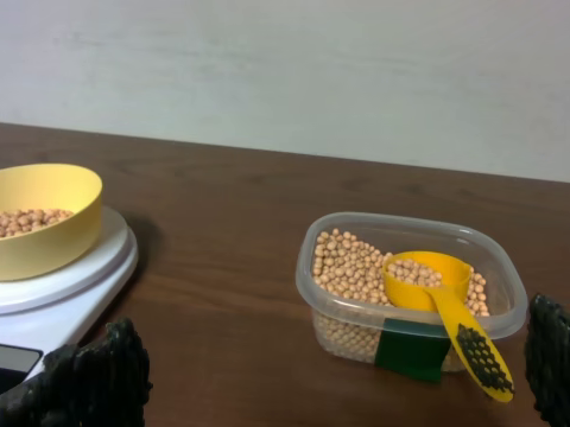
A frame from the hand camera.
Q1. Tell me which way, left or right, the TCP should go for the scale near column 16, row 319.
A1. Left, as far as I can tell.

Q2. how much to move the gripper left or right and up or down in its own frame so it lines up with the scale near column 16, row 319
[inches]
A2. To center the scale near column 16, row 319 on the tool axis, the gripper moves 8.7 in left and 4.4 in down.

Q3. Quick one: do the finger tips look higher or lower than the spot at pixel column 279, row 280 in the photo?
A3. The finger tips are lower in the photo.

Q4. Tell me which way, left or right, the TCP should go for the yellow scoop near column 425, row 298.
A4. Right, as far as I can tell.

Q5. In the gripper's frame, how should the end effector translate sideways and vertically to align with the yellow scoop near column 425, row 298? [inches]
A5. The gripper should go 2.7 in right and 3.6 in down.

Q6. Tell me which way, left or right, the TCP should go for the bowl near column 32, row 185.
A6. Left, as far as I can tell.

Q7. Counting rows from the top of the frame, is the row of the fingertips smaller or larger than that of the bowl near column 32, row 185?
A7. The row number is larger for the fingertips.

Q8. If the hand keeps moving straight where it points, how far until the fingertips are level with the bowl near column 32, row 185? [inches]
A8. The bowl near column 32, row 185 is 9.7 in ahead.

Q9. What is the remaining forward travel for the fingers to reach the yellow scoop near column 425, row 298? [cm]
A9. About 14.1 cm.

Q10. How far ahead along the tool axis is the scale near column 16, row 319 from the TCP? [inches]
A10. Close to 5.6 in.

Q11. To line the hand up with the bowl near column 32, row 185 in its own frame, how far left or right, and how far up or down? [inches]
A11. Aligning the claw with the bowl near column 32, row 185 in the gripper's frame takes 10.3 in left and 1.9 in down.

